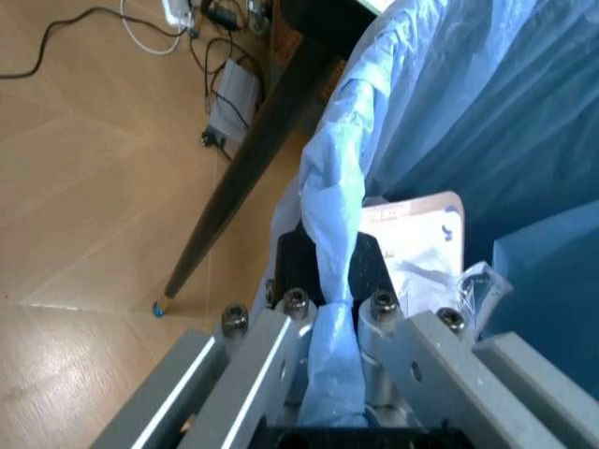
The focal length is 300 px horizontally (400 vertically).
Would pixel column 204, row 89 be farther from the viewpoint than pixel column 51, row 86? Yep
Let me know the depth of pixel column 102, row 73. 0.875 metres
Do you think pixel column 51, row 376 or pixel column 216, row 50 is closer to the camera? Pixel column 51, row 376
Which would the camera see as farther away: pixel column 132, row 269 or pixel column 43, row 431? Pixel column 132, row 269
